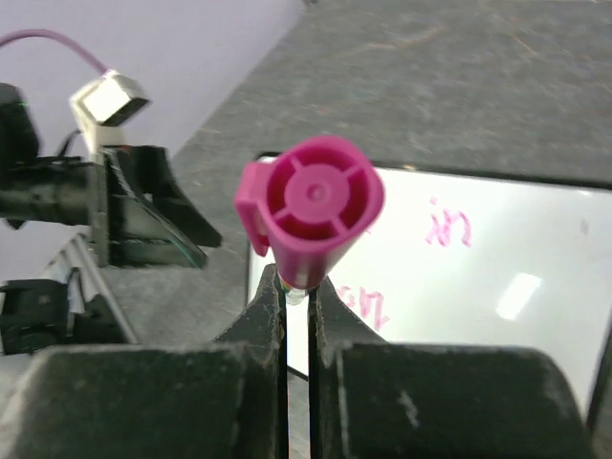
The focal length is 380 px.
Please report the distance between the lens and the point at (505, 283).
24.5 centimetres
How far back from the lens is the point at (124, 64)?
67.8 centimetres
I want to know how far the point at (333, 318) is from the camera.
9.4 centimetres
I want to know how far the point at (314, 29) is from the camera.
73.7 centimetres
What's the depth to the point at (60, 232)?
74.1 centimetres
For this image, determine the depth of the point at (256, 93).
71.1 centimetres
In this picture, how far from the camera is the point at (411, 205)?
27.4 centimetres
